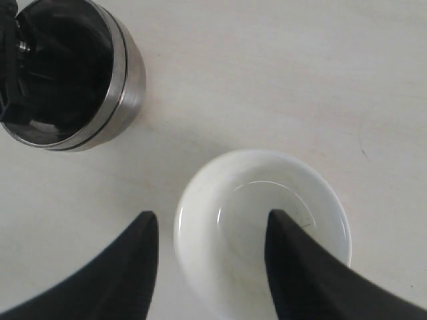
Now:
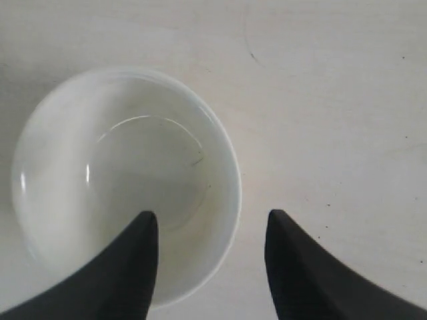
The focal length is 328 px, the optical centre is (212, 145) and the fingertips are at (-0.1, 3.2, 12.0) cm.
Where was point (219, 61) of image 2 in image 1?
[334, 150]
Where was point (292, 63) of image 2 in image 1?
[396, 163]
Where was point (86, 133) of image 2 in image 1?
[226, 186]
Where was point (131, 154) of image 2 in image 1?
[253, 207]
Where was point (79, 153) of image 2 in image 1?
[216, 199]
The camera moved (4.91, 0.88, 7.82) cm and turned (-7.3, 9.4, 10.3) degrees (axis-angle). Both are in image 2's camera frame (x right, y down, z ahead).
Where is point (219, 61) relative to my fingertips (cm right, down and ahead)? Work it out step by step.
In image 1: (334, 150)
Lens distortion: small
Without the rotation = (334, 150) rotated by (7.3, -9.4, -10.3) degrees = (272, 92)
Shift in x = 272 - 219 = 53 px
Pixels from centre = 272 - 212 = 60 px
Depth = (focal length * move right - pixels from centre * move ahead) / shift = (328 * 4.91 - 60 * 7.82) / 53 = (1610.48 - 469.2) / 53 = 1141.28 / 53 = 21.5 cm
Right of the camera = (x - centre x) * depth / focal length = (219 - 212) * 21.5 / 328 = 0.5 cm
Down from the camera = (y - centre y) * depth / focal length = (61 - 145) * 21.5 / 328 = -5.5 cm
Offset = (right, down, depth) - fingertips = (0.5, -5.5, 21.5) - (-0.1, 3.2, 12.0) = (0.6, -8.7, 9.5) cm
Would closing now pinch that exact spot? no
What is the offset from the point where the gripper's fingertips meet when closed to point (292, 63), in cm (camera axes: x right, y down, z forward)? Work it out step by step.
In image 1: (396, 163)
Lens distortion: small, but there's too little parallax to triangulate reliably
Depth by eye ~ 20.6 cm
Right of the camera = (x - centre x) * depth / focal length = (292 - 212) * 20.6 / 328 = 5.0 cm
Down from the camera = (y - centre y) * depth / focal length = (63 - 145) * 20.6 / 328 = -5.2 cm
Offset = (right, down, depth) - fingertips = (5.0, -5.2, 20.6) - (-0.1, 3.2, 12.0) = (5.1, -8.4, 8.6) cm
Would closing now pinch that exact spot? no
